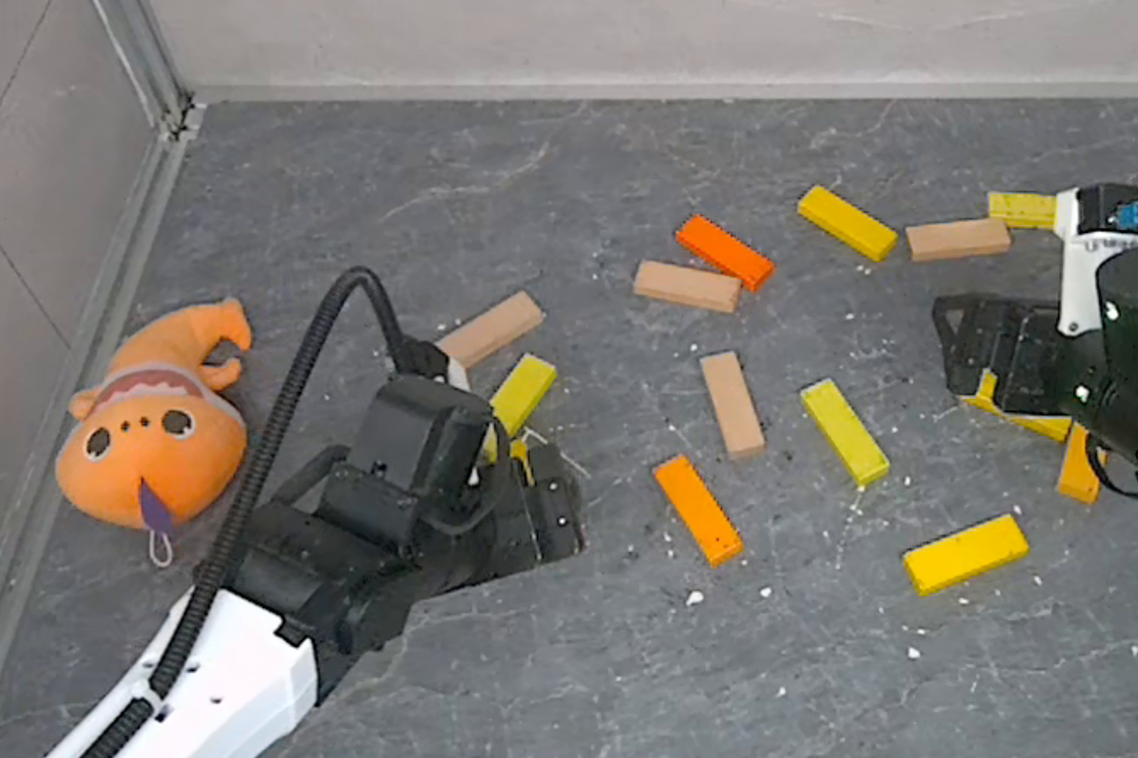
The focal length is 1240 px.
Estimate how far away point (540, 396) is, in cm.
101.2
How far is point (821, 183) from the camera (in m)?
1.154
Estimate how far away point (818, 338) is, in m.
1.056
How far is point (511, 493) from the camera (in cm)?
73.0
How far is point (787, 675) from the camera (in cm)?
87.5
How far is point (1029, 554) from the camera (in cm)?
92.4
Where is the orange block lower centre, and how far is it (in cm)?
(707, 522), 93.7 cm
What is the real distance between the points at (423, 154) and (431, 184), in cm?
4.0
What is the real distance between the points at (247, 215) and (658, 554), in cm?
50.5
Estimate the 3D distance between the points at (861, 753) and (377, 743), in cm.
32.8
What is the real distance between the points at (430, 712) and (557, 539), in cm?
21.7
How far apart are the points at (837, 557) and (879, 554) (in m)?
0.034
